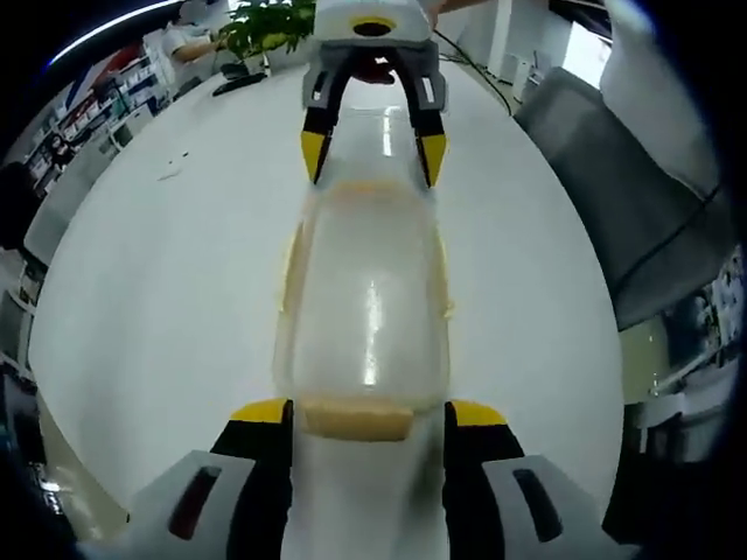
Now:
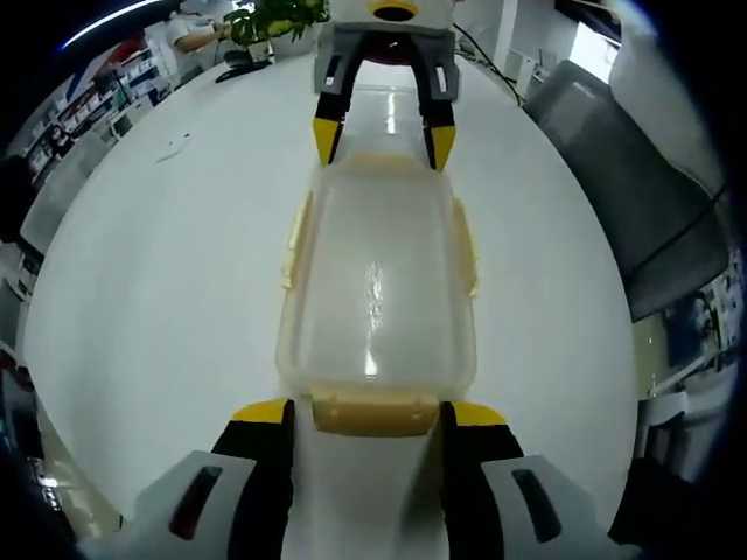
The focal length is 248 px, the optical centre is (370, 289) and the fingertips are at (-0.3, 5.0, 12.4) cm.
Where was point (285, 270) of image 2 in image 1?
[278, 295]
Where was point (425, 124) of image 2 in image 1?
[416, 135]
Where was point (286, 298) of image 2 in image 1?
[280, 320]
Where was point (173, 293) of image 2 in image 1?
[176, 309]
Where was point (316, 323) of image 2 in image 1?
[307, 345]
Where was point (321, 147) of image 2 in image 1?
[309, 163]
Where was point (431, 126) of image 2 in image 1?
[421, 135]
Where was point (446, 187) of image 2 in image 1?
[431, 211]
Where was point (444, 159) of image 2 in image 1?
[436, 172]
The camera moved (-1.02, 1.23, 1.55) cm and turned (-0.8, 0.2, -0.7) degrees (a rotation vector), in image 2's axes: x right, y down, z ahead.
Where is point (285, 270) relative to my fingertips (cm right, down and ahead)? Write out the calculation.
In image 1: (278, 295)
Lens distortion: too large to triangulate
Depth by eye ≈ 14.5 cm
Right of the camera ≈ -5.2 cm
Down from the camera ≈ -1.2 cm
From the fingertips = (right, down, depth) - fingertips = (-5.2, -1.2, 14.5) - (-0.3, 5.0, 12.4) = (-4.9, -6.2, 2.1) cm
Between the fingers? no
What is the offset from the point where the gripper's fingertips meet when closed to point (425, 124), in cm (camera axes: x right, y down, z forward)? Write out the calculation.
In image 1: (416, 135)
Lens distortion: too large to triangulate
Depth by eye ≈ 15.4 cm
Right of the camera ≈ 4.2 cm
Down from the camera ≈ -12.5 cm
From the fingertips = (right, down, depth) - fingertips = (4.2, -12.5, 15.4) - (-0.3, 5.0, 12.4) = (4.5, -17.5, 3.0) cm
Between the fingers? no
